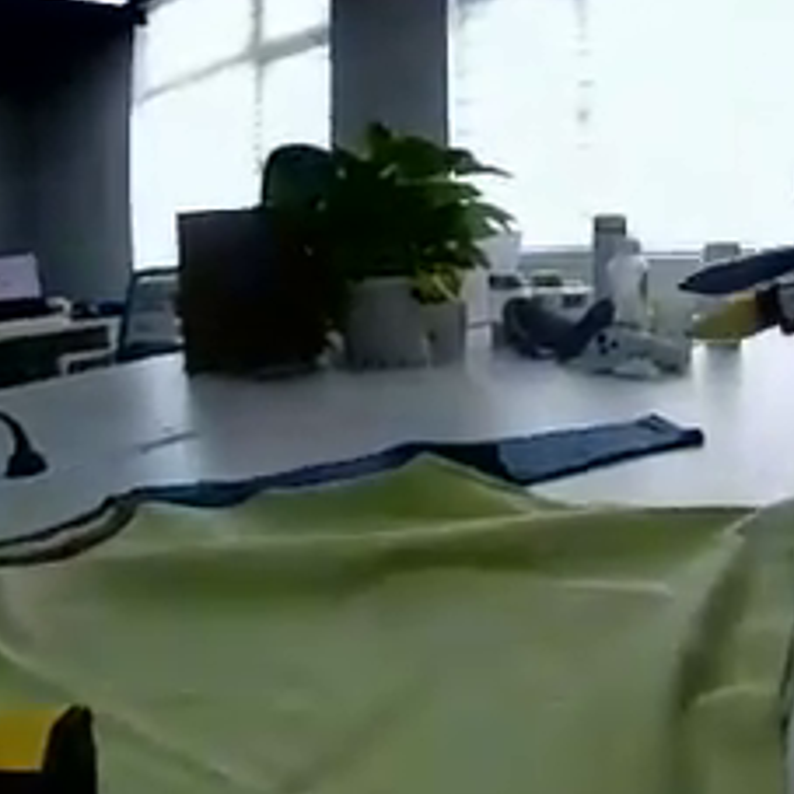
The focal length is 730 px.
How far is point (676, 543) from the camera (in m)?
0.358
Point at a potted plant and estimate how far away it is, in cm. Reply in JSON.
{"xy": [393, 218], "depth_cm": 105.4}
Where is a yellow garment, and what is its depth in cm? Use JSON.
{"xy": [442, 729], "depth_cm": 22.1}
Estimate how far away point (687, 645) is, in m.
0.247
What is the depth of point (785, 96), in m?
2.214
